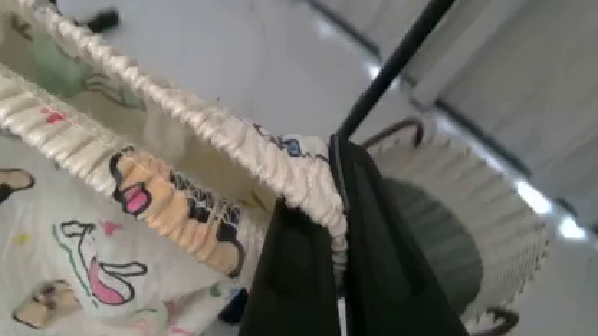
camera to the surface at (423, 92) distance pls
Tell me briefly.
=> Looks like 1.50 m.
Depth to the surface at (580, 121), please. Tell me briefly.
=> 1.37 m or so.
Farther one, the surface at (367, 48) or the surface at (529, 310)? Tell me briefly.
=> The surface at (367, 48) is the farther one.
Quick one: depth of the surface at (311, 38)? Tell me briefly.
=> The camera is 1.53 m from the surface at (311, 38).
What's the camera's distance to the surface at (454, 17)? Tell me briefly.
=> Around 1.35 m.
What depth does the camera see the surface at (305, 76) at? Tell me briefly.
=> It's 1.44 m away.
